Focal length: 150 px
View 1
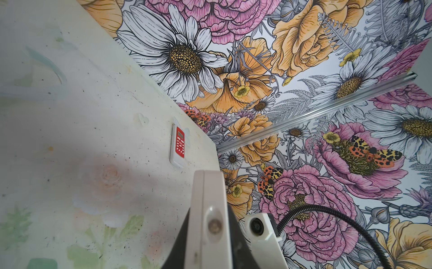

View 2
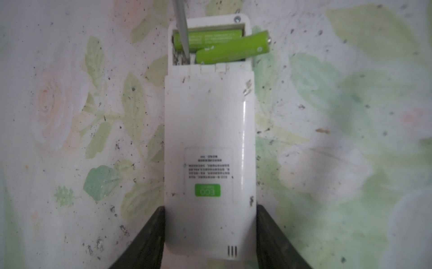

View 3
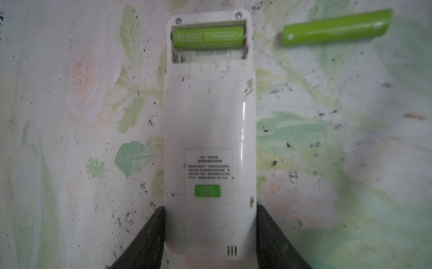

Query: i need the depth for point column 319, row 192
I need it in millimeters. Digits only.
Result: 84
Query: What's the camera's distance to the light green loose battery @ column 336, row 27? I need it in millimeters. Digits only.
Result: 75
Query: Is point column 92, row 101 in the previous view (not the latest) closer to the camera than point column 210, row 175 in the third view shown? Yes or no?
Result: no
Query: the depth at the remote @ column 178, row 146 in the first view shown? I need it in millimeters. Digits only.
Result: 463
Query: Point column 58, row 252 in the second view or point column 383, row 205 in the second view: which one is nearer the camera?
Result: point column 383, row 205 in the second view
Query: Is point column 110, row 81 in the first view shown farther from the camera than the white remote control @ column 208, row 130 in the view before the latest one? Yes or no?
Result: yes
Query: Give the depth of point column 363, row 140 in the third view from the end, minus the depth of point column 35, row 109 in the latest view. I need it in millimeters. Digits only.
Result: 429
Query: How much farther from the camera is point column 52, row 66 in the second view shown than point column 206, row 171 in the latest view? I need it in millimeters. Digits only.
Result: 94
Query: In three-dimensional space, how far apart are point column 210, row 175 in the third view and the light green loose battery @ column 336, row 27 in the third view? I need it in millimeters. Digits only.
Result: 96
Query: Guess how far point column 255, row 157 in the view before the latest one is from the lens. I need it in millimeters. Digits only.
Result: 86
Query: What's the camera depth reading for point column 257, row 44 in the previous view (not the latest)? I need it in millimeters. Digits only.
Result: 82
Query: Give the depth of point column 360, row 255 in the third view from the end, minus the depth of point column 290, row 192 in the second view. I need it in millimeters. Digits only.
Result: 447
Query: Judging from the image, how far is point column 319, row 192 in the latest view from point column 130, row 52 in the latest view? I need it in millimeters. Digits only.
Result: 184
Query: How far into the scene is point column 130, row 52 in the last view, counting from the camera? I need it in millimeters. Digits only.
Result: 147
